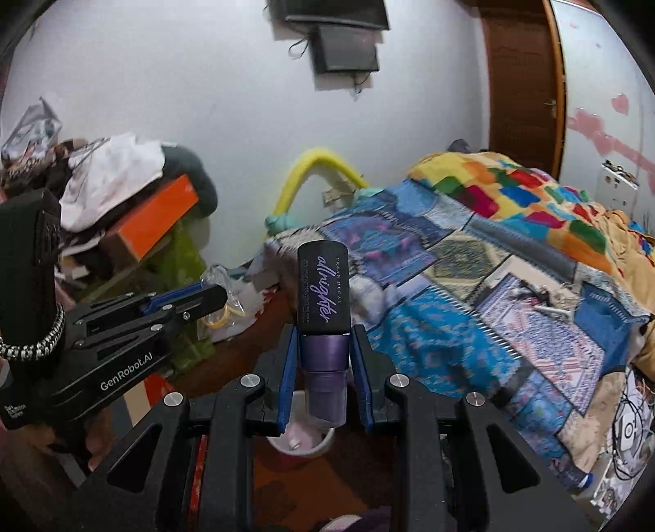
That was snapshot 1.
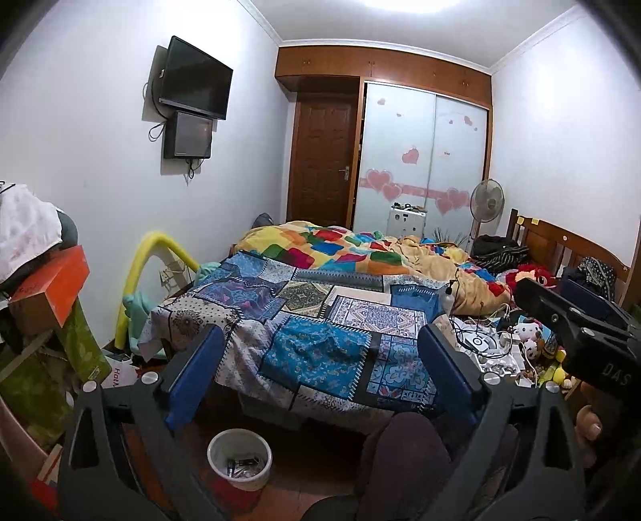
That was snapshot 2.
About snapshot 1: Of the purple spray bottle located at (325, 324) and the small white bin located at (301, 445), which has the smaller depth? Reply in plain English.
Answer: Out of the purple spray bottle located at (325, 324) and the small white bin located at (301, 445), closest to the camera is the purple spray bottle.
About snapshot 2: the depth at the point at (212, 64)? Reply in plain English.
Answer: The depth of the point at (212, 64) is 1137 millimeters.
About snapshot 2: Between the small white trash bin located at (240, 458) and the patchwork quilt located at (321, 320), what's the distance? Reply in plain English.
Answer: The distance of the small white trash bin located at (240, 458) from the patchwork quilt located at (321, 320) is about 572 millimeters.
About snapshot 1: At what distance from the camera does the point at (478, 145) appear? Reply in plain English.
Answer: The point at (478, 145) is at a depth of 2218 millimeters.
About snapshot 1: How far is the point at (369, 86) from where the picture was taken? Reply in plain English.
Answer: From the lens, the point at (369, 86) is about 1199 millimeters away.
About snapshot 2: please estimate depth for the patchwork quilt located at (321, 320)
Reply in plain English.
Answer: The range from the camera to the patchwork quilt located at (321, 320) is 715 millimeters.
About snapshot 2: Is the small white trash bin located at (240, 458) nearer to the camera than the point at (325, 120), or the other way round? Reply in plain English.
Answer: Of the two, the point at (325, 120) and the small white trash bin located at (240, 458), the one nearest the camera is the small white trash bin located at (240, 458).
